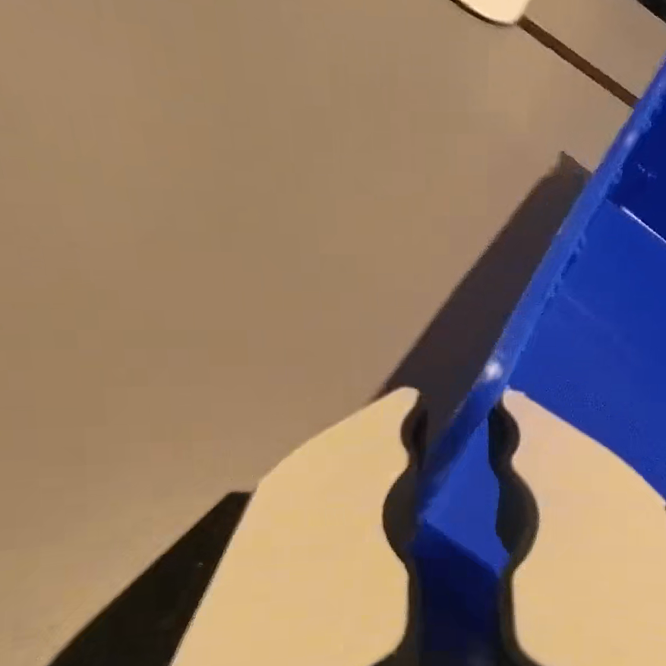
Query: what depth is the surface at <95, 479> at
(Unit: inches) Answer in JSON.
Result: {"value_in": 6.9}
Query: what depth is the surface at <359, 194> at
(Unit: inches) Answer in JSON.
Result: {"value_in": 10.9}
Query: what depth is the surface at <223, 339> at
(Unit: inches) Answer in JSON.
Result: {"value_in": 8.4}
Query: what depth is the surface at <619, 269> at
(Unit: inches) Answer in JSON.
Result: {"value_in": 11.7}
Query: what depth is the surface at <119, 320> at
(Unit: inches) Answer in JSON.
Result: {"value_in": 8.2}
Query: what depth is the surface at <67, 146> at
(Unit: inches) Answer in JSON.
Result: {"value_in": 9.5}
